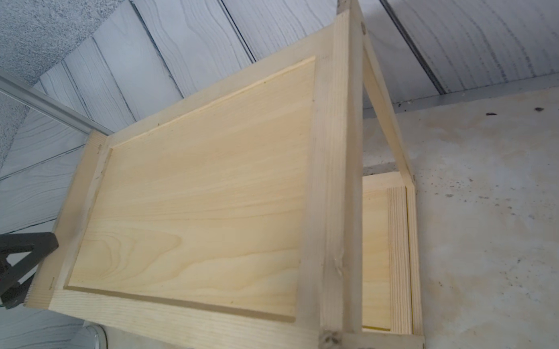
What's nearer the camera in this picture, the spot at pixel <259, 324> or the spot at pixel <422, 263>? the spot at pixel <259, 324>
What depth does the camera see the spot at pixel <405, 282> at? around 0.260 meters
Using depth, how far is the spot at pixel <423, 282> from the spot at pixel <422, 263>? around 0.018 meters
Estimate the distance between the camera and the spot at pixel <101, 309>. around 0.178 meters
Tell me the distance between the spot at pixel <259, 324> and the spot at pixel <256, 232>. around 0.046 meters
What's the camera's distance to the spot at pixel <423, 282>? around 0.270 meters
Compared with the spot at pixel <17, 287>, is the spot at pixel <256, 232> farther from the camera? nope
